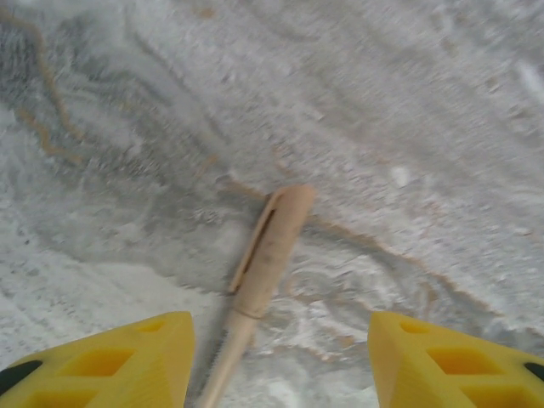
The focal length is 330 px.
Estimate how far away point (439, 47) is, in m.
0.18
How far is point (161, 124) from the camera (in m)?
0.14
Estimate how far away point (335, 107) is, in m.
0.16
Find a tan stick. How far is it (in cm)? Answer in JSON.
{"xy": [263, 263], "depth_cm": 13.7}
